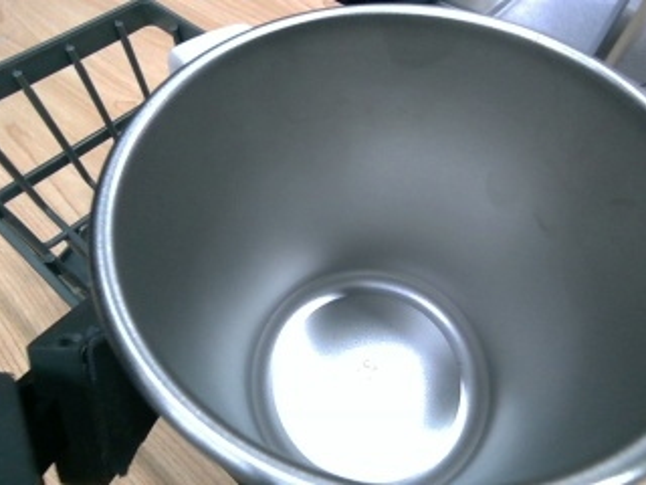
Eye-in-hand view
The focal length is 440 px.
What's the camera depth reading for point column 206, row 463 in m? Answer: Approx. 0.17 m
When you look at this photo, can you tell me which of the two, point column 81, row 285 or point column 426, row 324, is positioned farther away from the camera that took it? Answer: Point column 81, row 285
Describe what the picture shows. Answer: A large, round, silver metal container seen from above with its shiny bottom visible, next to a dark slatted rack on a light wood surface, with a black gripper part at the lower left.
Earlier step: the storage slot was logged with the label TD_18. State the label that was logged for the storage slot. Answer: TD_18
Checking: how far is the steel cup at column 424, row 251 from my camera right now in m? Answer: Approx. 0.14 m
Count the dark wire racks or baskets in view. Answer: one
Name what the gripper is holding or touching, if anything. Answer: the rim of a metal container
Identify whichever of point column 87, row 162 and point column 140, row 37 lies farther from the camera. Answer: Point column 140, row 37
